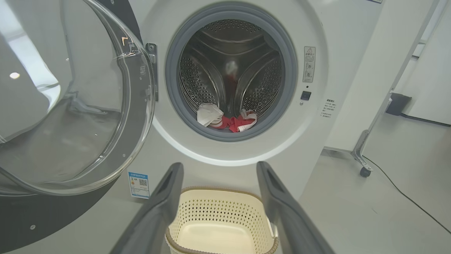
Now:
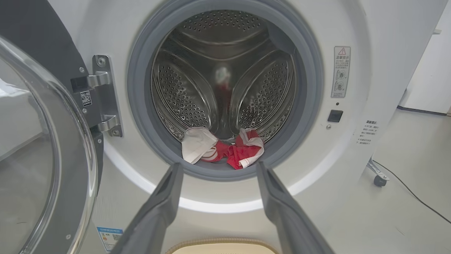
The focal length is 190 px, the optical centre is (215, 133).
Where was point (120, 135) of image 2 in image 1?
[156, 99]
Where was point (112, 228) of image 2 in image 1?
[140, 173]
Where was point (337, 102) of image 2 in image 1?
[307, 85]
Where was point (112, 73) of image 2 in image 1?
[157, 56]
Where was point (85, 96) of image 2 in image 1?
[141, 69]
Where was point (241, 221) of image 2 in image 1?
[236, 171]
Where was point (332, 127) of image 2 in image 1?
[304, 103]
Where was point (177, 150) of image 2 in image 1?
[194, 115]
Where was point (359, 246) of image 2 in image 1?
[339, 222]
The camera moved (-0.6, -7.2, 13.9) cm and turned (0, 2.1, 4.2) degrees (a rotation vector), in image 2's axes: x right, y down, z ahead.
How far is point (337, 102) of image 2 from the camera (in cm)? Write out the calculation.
In image 1: (307, 85)
Lens distortion: small
Without the rotation = (307, 85) rotated by (0, -2.1, -4.2) degrees = (295, 80)
Parallax in x = 295 - 337 = -42 px
Pixels from centre = 295 - 215 = 80 px
Depth = (focal length * move right - pixels from centre * move ahead) / parallax = (190 * (-0.6) - 80 * 13.9) / (-42) = (-114 - 1112) / (-42) = -1226 / (-42) = 29.2 cm
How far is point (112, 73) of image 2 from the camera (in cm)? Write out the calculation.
In image 1: (157, 56)
Lens distortion: small
Without the rotation = (157, 56) rotated by (0, -2.1, -4.2) degrees = (144, 60)
Parallax in x = 144 - 112 = 32 px
Pixels from centre = 144 - 215 = -71 px
Depth = (focal length * move right - pixels from centre * move ahead) / parallax = (190 * (-0.6) - (-71) * 13.9) / 32 = (-114 - (-986.9)) / 32 = 872.9 / 32 = 27.3 cm
